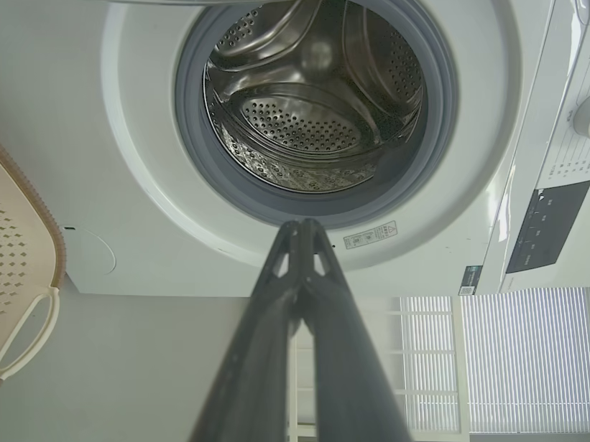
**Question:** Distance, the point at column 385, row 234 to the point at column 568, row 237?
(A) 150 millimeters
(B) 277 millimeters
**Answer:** (B) 277 millimeters

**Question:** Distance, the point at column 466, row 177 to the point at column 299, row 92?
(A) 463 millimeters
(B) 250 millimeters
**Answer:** (A) 463 millimeters

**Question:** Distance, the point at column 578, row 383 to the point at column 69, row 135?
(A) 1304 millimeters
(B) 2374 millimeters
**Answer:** (B) 2374 millimeters

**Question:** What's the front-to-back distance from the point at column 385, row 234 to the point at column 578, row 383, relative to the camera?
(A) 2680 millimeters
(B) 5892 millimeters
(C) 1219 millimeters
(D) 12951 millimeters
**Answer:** (C) 1219 millimeters

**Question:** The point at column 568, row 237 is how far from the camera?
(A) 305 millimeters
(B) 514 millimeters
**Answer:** (B) 514 millimeters

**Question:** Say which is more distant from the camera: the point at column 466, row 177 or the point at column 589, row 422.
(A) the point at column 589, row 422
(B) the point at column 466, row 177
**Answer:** (A) the point at column 589, row 422

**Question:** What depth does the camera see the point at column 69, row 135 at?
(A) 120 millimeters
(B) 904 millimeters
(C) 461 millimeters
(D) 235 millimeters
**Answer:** (C) 461 millimeters

